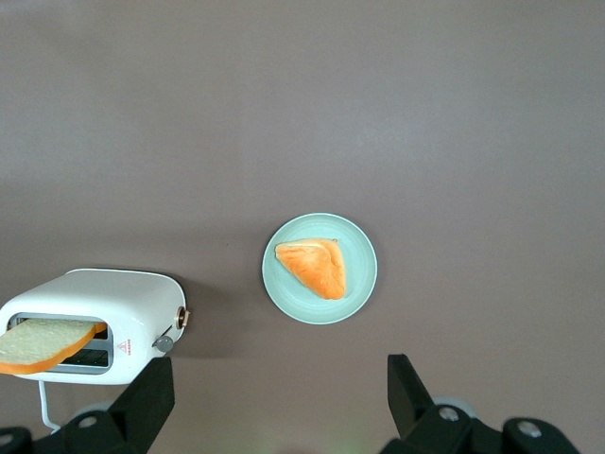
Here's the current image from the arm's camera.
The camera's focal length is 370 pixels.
Measured against the plate at <297, 302>, does the toaster sit left or right in the frame?
Left.

Estimate the width of the plate at <297, 302>: is it below 10 inches?
Yes.

